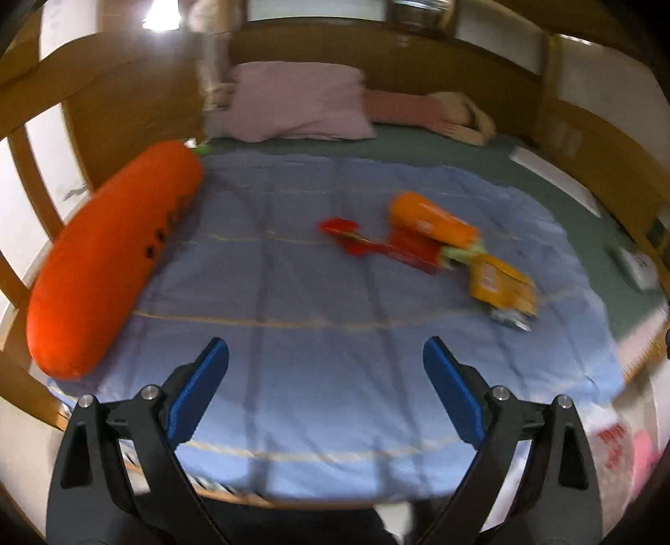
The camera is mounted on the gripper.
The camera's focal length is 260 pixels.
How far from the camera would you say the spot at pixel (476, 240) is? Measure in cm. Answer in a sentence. The camera sees the spot at pixel (476, 240) at a depth of 36.2 centimetres.
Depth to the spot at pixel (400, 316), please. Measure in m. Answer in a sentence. From the lens, the spot at pixel (400, 316) is about 0.314 metres away.
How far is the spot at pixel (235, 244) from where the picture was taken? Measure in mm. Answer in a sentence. The distance from the camera to the spot at pixel (235, 244) is 398 millimetres.
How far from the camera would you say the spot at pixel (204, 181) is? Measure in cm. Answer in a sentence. The spot at pixel (204, 181) is at a depth of 55.1 centimetres.
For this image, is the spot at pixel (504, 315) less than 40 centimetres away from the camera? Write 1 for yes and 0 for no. 1
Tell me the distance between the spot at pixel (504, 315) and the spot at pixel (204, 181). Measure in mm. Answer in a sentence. The real-world distance between the spot at pixel (504, 315) and the spot at pixel (204, 181) is approximately 660 millimetres.
